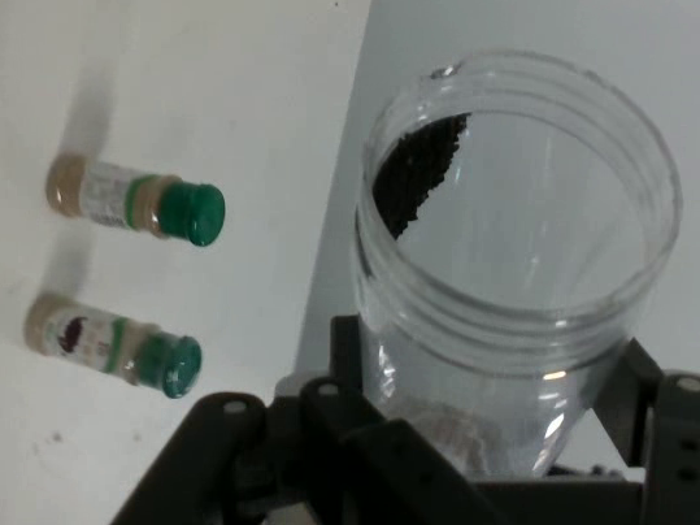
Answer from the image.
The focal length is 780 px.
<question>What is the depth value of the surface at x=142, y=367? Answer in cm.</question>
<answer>45.1</answer>
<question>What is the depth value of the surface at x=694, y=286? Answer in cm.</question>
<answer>96.6</answer>
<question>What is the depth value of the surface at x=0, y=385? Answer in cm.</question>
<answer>46.6</answer>
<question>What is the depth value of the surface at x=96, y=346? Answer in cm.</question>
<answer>46.0</answer>
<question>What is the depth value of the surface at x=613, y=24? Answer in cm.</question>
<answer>93.6</answer>
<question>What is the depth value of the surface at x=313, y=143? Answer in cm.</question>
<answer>81.9</answer>
